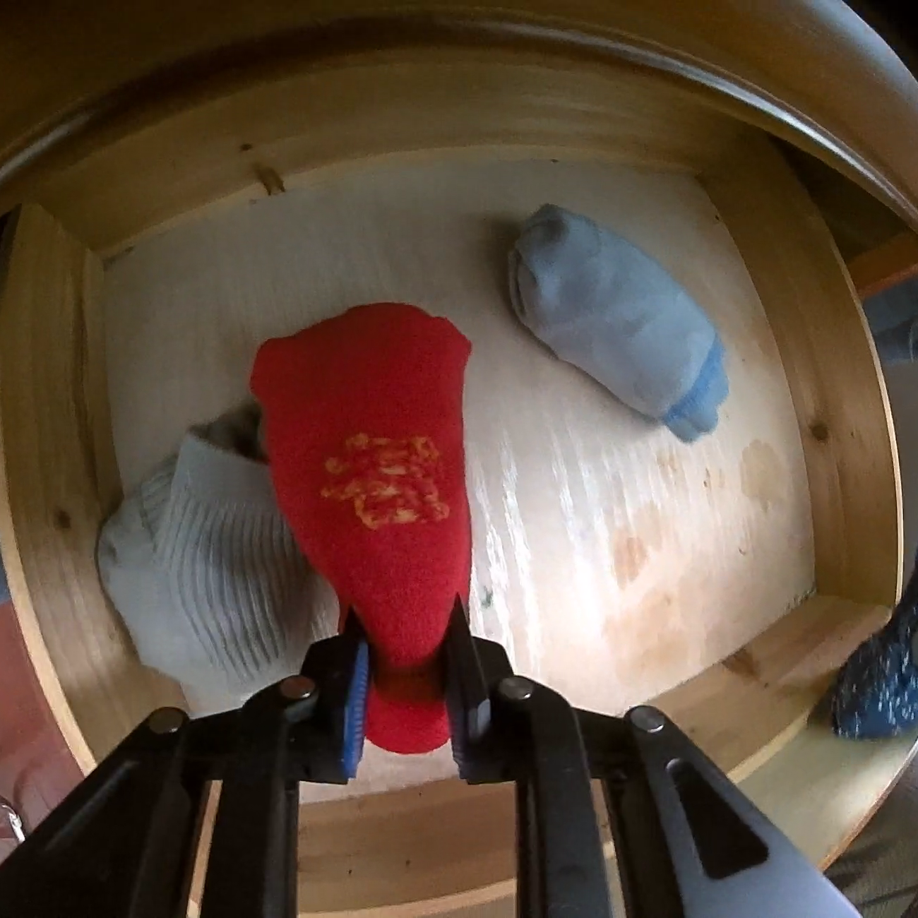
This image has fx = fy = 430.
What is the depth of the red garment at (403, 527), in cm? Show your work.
Real size: about 4.4 cm
Edge pixels: (291, 528), (469, 527)
Size in the image = sqrt((469 - 291)^2 + (528 - 527)^2) = 178 px
Depth = focal length * real size / size in the image = 430 * 4.4 / 178 = 10.6 cm
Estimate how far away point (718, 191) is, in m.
0.161
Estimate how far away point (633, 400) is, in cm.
14.0
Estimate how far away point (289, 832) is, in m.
0.047
